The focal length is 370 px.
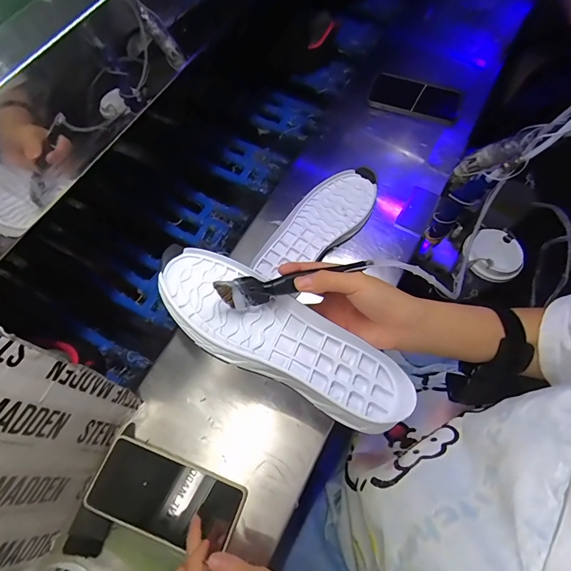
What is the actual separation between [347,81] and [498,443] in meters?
0.679

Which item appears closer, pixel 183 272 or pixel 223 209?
pixel 183 272

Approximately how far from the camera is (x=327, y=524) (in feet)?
1.706

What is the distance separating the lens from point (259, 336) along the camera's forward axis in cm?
35.8

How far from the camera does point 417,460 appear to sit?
0.356 meters

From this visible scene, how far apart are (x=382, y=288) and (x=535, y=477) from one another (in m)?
0.178

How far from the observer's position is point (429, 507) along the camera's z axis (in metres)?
0.295

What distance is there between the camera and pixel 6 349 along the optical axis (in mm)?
281

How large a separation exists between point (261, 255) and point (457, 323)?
291mm

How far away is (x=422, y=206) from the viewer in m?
0.589

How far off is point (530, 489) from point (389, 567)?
131mm

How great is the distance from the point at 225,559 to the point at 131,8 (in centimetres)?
80.7

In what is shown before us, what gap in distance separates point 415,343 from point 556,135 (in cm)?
24.3

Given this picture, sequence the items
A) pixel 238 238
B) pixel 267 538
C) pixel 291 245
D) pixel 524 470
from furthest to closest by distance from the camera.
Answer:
pixel 238 238, pixel 291 245, pixel 267 538, pixel 524 470

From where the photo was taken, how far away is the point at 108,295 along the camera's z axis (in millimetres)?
577

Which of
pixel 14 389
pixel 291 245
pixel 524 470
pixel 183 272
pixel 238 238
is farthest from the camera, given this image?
pixel 238 238

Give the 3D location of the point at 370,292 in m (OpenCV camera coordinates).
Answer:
(0.080, 0.006, 0.348)

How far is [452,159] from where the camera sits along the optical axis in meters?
0.610

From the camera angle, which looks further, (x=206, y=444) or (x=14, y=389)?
(x=206, y=444)

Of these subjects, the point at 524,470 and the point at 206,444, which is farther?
the point at 206,444

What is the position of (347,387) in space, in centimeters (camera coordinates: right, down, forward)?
(5.7, 9.5, 34.7)

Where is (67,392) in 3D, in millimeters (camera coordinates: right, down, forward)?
(-205, 100, 349)

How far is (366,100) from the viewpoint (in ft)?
2.189
